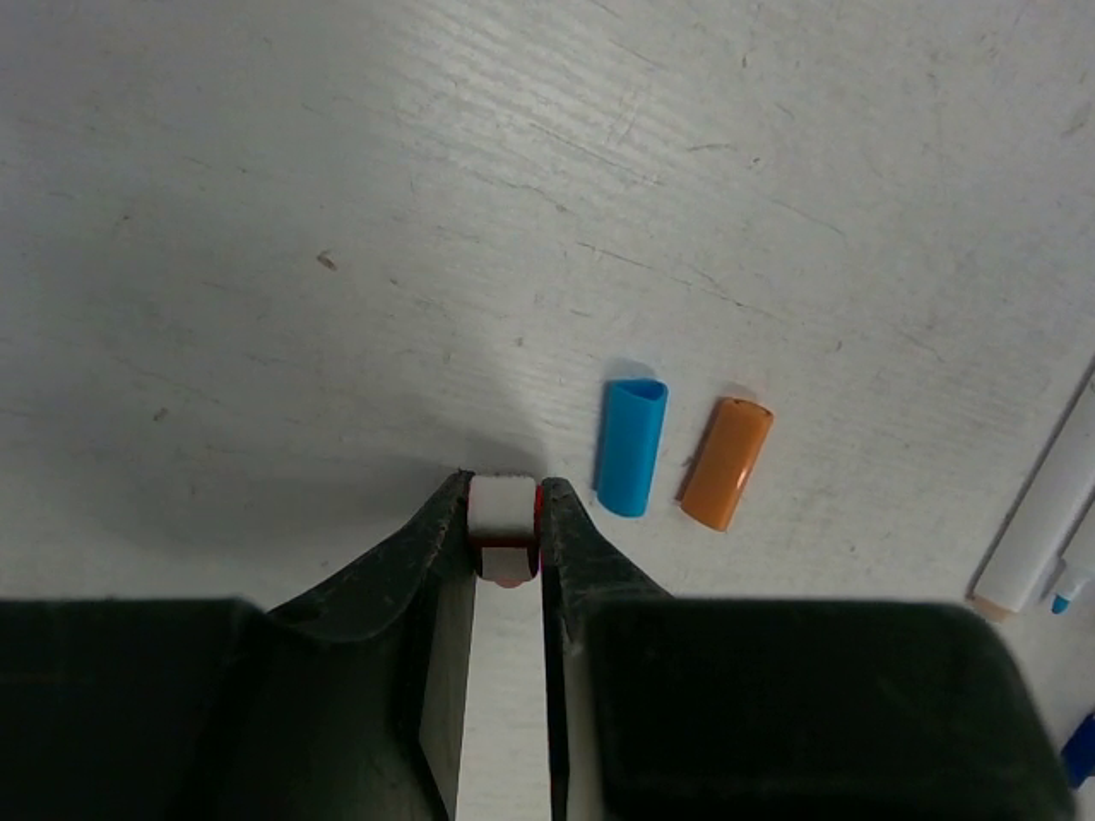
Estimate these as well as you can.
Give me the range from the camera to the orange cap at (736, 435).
Its depth is about 15.7 centimeters.
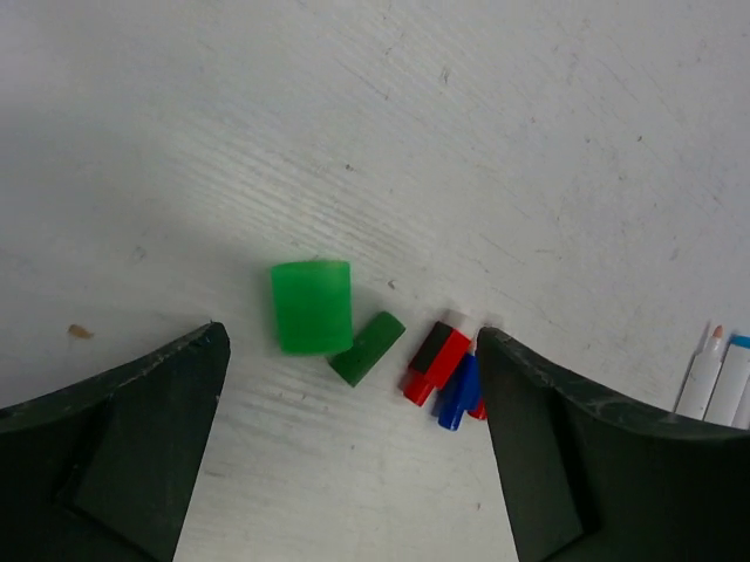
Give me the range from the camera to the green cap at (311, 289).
Its depth is about 15.4 centimeters.
